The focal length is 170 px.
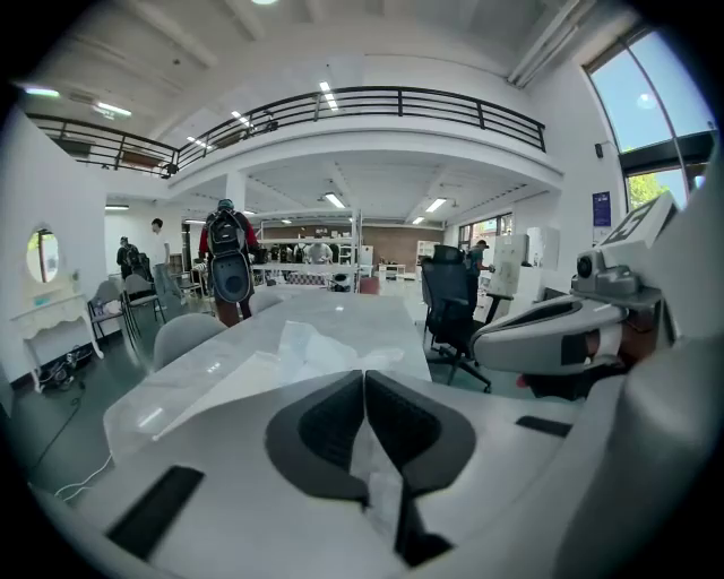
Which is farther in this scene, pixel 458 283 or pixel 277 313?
pixel 458 283

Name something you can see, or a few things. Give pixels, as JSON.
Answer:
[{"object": "paper", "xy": [300, 346]}]

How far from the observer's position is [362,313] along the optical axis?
79.8 centimetres

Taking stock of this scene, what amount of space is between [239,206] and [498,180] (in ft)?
16.212

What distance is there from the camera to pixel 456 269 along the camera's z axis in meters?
1.482

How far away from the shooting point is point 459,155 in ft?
5.830

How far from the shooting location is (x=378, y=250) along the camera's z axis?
5.616 m

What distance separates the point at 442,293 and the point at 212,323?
155.9 centimetres

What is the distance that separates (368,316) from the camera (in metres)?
0.773

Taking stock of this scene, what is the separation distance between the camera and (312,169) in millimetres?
2974

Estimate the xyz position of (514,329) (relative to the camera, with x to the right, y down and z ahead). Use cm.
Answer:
(10.5, 2.8, 9.4)

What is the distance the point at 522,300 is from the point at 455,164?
2.486m

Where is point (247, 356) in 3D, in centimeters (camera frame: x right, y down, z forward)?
(-32.6, 19.1, 41.4)

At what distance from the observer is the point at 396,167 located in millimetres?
2869

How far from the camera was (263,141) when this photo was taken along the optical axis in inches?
75.36

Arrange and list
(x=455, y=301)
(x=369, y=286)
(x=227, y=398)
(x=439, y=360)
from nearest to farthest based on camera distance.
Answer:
(x=227, y=398) < (x=455, y=301) < (x=439, y=360) < (x=369, y=286)

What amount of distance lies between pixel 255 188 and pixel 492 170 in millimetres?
4831

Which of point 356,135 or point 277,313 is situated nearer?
point 277,313
